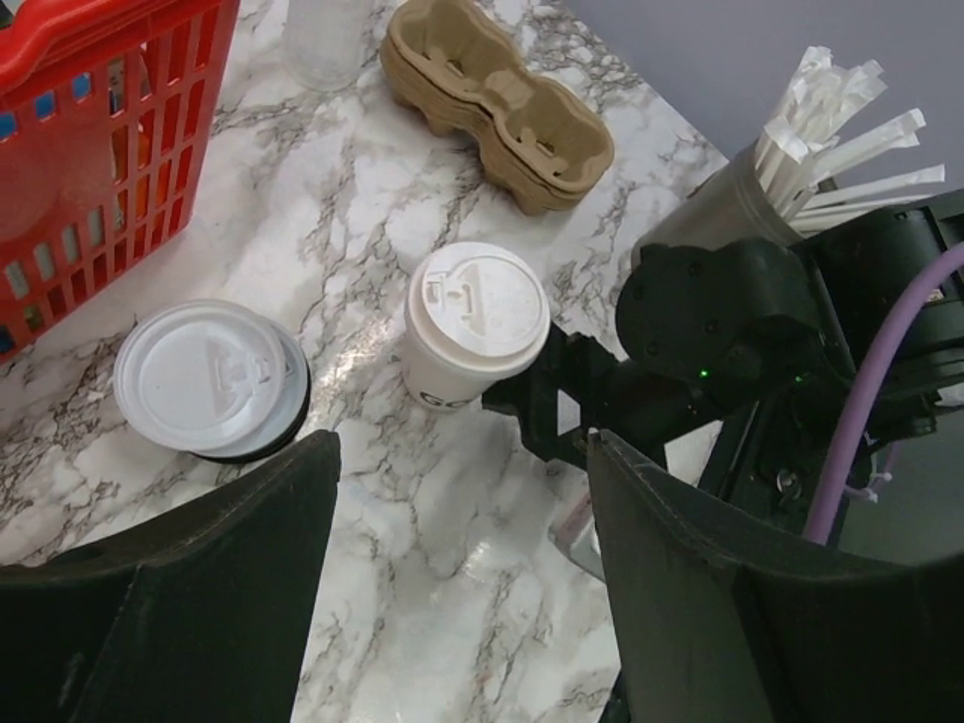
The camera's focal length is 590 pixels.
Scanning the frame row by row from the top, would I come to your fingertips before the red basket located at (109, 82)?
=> no
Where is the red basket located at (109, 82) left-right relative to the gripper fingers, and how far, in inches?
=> left: 5.6 inches
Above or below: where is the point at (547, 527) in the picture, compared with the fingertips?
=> below
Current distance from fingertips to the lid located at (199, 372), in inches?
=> about 10.3 inches
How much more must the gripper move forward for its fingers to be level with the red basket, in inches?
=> about 6.1 inches
